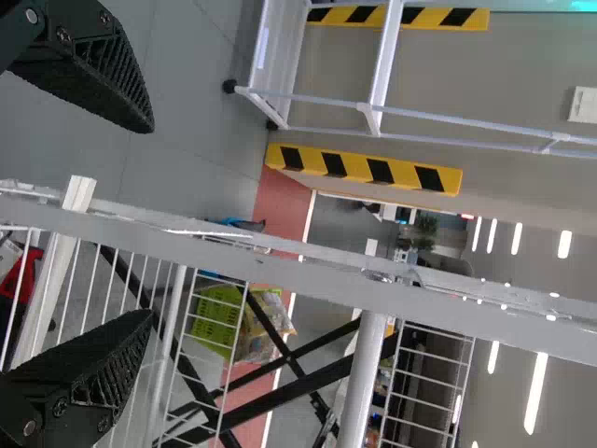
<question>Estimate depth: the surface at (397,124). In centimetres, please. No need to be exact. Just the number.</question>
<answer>139</answer>
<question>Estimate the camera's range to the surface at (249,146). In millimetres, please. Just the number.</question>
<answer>1476</answer>
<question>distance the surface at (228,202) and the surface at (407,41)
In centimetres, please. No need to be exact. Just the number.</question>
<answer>95</answer>
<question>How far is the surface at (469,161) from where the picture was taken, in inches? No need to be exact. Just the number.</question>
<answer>52</answer>
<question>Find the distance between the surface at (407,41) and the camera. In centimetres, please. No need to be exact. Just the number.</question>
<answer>144</answer>
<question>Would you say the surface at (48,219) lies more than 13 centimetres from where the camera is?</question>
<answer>yep</answer>
